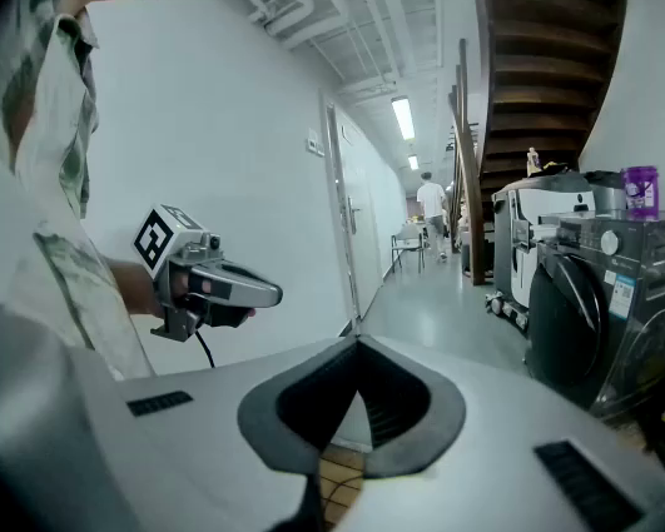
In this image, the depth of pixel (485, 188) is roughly 1723 millimetres.
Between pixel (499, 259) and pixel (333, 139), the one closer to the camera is pixel (499, 259).
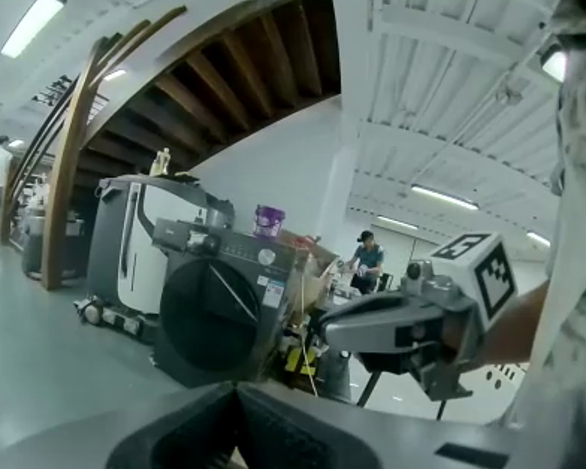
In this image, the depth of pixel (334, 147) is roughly 2487 millimetres.
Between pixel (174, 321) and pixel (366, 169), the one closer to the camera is pixel (174, 321).
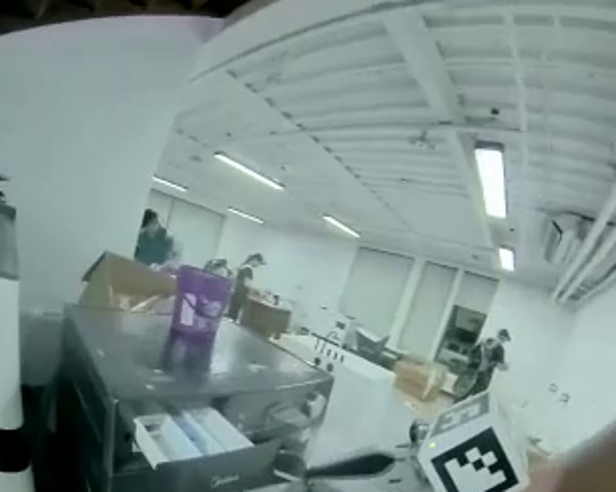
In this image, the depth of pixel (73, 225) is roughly 1447 millimetres.
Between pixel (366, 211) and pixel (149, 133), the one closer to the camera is pixel (149, 133).
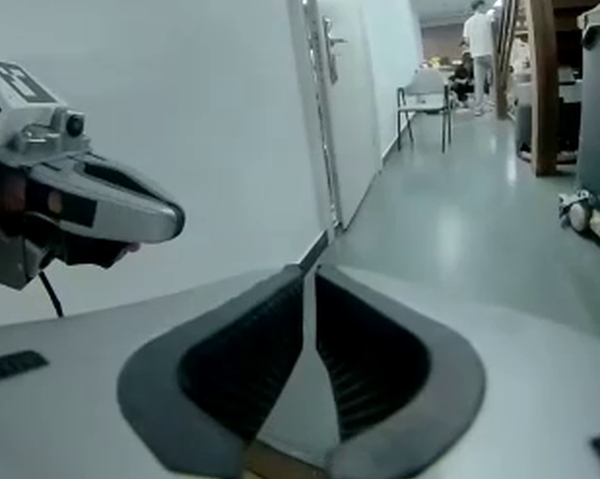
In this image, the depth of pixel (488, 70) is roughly 3027 millimetres.
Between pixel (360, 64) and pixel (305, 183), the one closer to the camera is pixel (305, 183).
